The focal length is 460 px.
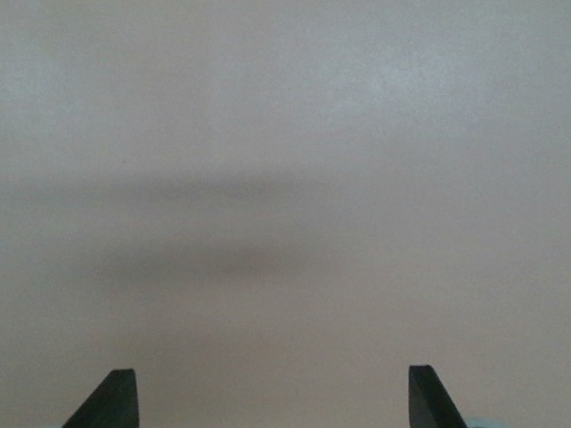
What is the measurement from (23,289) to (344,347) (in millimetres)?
437

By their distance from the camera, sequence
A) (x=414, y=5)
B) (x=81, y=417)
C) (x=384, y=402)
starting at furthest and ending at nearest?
(x=384, y=402)
(x=414, y=5)
(x=81, y=417)

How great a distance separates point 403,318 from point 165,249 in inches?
12.72

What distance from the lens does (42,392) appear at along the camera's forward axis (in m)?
0.660

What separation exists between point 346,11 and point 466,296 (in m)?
0.386

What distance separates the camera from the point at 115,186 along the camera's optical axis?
1.944ft

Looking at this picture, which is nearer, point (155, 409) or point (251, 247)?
point (251, 247)

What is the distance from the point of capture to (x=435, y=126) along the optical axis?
1.799 feet

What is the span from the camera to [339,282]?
0.597m

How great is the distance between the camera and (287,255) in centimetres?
59.4

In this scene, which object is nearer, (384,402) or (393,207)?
(393,207)

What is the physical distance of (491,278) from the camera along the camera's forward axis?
581 mm

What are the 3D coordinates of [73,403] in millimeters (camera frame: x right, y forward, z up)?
(-298, 660, -266)

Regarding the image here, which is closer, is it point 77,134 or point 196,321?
point 77,134

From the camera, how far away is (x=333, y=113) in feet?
1.818

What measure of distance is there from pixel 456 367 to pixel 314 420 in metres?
0.207

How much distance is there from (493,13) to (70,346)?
2.257 feet

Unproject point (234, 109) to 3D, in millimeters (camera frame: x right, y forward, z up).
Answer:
(-61, 562, 127)

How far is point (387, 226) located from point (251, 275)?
185 millimetres

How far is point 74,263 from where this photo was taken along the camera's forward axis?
61.8 cm

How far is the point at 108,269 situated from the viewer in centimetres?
61.6

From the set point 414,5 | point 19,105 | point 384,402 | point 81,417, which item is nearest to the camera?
point 81,417

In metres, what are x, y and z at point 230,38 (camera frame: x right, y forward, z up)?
(-0.065, 0.545, 0.209)
